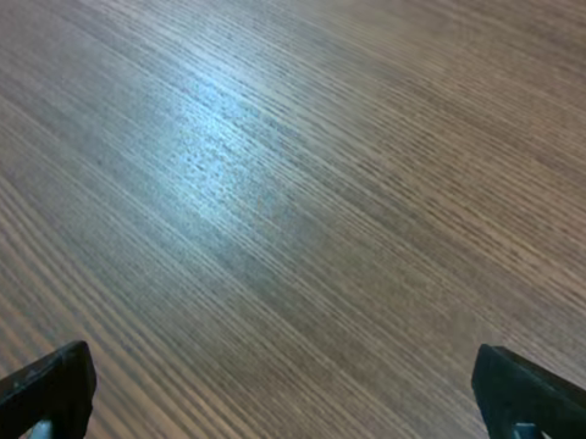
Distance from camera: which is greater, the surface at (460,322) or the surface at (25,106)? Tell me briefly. The surface at (25,106) is deeper.
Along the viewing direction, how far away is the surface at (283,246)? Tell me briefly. About 19.7 cm.
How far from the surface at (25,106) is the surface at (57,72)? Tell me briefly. Close to 3.0 cm.
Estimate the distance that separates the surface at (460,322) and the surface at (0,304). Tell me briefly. I get 23.9 cm.
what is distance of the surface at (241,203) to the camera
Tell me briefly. Roughly 20.7 cm.
